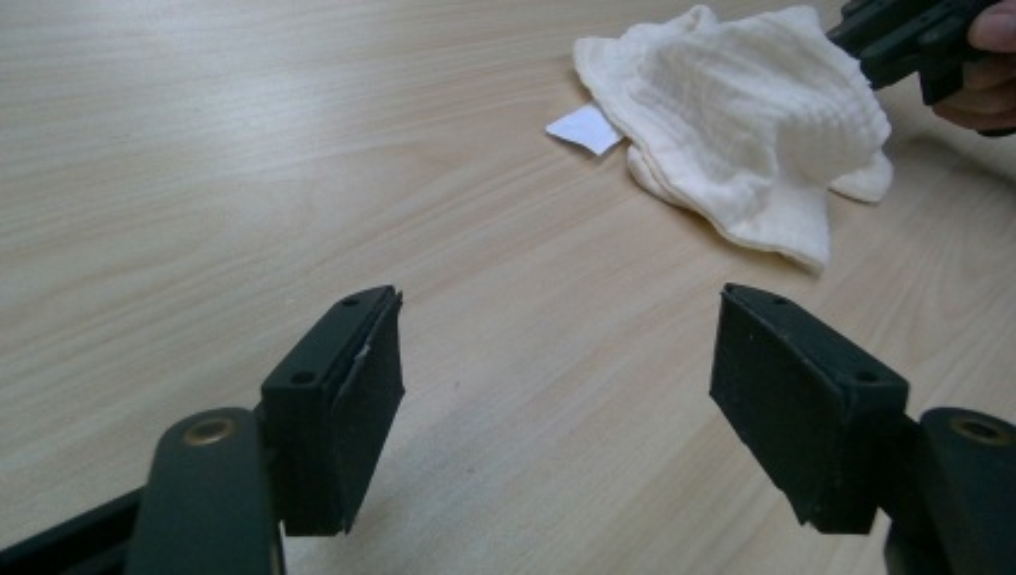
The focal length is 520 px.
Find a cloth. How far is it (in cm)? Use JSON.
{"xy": [741, 132], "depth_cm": 22.4}
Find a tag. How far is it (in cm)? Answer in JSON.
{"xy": [583, 130], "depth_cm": 24.6}
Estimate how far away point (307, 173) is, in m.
0.19
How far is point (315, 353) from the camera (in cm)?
7.3
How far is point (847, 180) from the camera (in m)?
0.27
